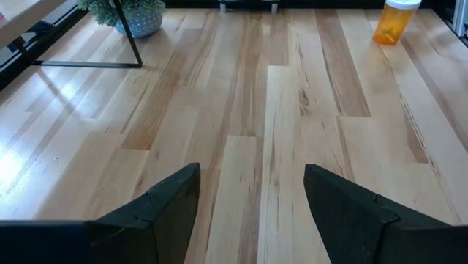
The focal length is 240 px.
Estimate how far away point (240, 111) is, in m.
0.317
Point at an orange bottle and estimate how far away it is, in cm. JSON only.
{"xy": [389, 21], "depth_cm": 37.7}
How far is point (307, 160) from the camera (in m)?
0.265
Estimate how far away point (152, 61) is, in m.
0.401
